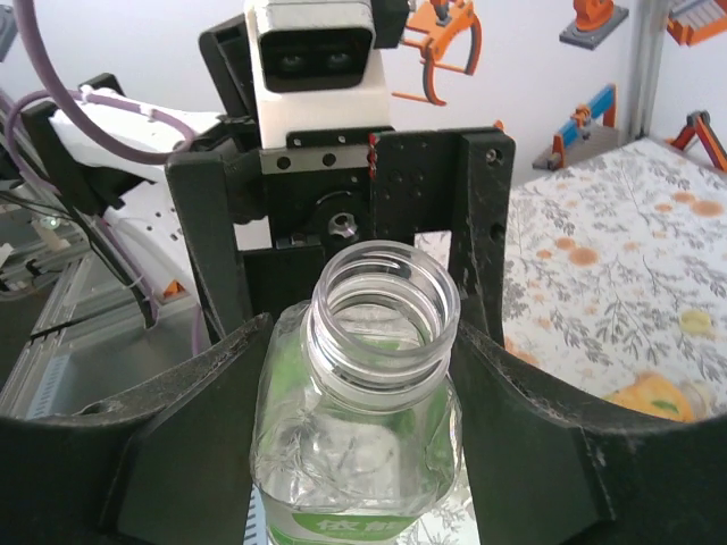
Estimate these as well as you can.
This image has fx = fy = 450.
The depth at the spot at (234, 412) is 10.8 centimeters.
From where the picture was taken, the spot at (258, 413) is about 11.9 centimeters away.
The depth of the spot at (311, 257) is 20.7 centimeters.
The spot at (602, 528) sits 6.1 centimeters from the camera.
Weighing the spot at (350, 390) against the spot at (172, 225) for camera distance, the nearer is the spot at (350, 390).
Going straight from the spot at (350, 390) to the spot at (225, 241) covers 9.8 centimeters.
The range from the camera to the spot at (225, 241) is 17.7 centimeters.
Taking depth into account, the spot at (234, 412) and the spot at (172, 225) are 44.3 centimeters apart.
